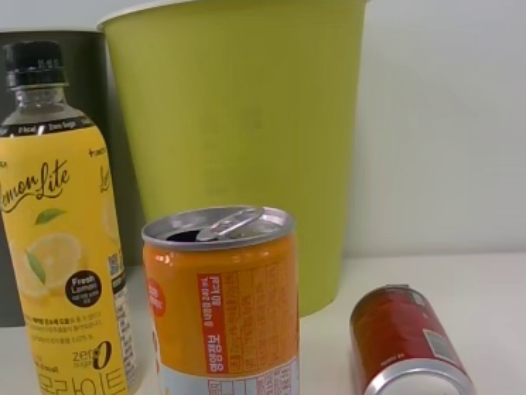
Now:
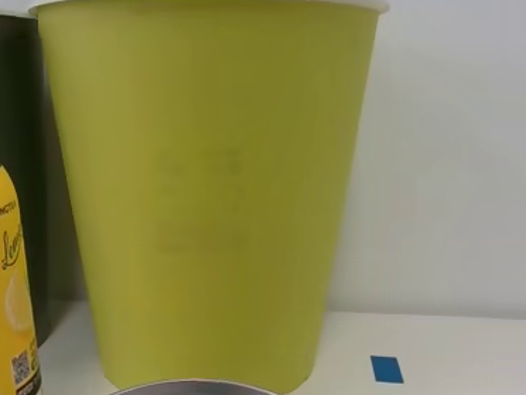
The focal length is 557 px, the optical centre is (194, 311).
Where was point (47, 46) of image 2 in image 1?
[113, 49]
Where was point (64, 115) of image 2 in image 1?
[127, 100]
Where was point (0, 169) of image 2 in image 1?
[94, 126]
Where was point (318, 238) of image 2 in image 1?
[329, 180]
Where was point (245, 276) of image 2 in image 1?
hidden
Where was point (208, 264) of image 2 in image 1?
[242, 202]
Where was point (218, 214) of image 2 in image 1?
[247, 162]
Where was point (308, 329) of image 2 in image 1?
[328, 257]
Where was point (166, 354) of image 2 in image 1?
hidden
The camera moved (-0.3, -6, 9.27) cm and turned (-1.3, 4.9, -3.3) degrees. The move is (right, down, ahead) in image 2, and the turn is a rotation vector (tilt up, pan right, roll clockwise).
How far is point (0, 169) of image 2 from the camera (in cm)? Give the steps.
Match in image 1: (94, 126)
Lens distortion: small
Without the rotation = (94, 126) rotated by (1.3, -4.9, 3.3) degrees = (55, 101)
Disparity in y = 101 - 169 = -68 px
Pixels from centre = 101 - 311 = -210 px
Depth = (focal length * move down - pixels from centre * move ahead) / disparity = (557 * (-6) - (-210) * 9.27) / (-68) = (-3342 - (-1946.7)) / (-68) = -1395.3 / (-68) = 20.5 cm
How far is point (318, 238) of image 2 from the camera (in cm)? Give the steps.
Match in image 1: (329, 180)
Lens distortion: small
Without the rotation = (329, 180) rotated by (1.3, -4.9, 3.3) degrees = (288, 176)
Disparity in y = 176 - 238 = -62 px
Pixels from centre = 176 - 311 = -135 px
Depth = (focal length * move down - pixels from centre * move ahead) / disparity = (557 * (-6) - (-135) * 9.27) / (-62) = (-3342 - (-1251.45)) / (-62) = -2090.55 / (-62) = 33.7 cm
